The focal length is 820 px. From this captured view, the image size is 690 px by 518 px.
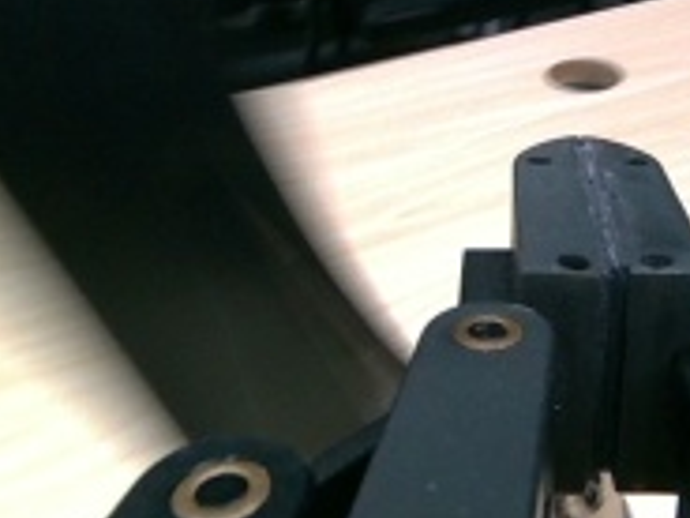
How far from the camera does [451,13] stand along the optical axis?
4.090 ft

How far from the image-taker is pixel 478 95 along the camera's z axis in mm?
505

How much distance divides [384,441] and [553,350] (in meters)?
0.02

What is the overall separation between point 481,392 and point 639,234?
0.03 meters

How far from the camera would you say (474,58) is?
1.795 ft

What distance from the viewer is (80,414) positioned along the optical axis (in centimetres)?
34.0

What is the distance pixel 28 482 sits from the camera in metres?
0.32

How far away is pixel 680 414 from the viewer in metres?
0.08

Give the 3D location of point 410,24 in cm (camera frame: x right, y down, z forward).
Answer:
(10.0, -35.6, 122.8)

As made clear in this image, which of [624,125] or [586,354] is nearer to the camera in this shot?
[586,354]

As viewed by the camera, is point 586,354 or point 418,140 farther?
point 418,140

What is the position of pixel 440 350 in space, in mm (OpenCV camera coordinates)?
(9, 8, 74)

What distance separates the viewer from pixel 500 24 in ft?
4.23

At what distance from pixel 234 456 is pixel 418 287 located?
1.004 ft

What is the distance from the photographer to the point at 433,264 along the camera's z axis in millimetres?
381

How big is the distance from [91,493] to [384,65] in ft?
1.11

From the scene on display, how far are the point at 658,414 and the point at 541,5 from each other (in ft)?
4.35

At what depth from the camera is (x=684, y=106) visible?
46.6cm

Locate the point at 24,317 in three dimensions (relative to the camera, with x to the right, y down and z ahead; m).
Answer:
(-0.134, 0.024, 0.389)
